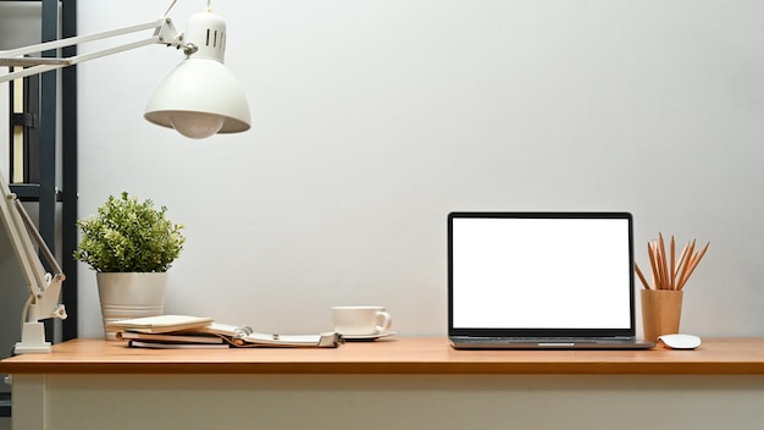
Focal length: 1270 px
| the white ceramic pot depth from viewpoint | 2.15 m |
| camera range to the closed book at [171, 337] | 2.03 m |
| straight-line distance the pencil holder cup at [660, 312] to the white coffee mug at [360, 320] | 0.51 m |
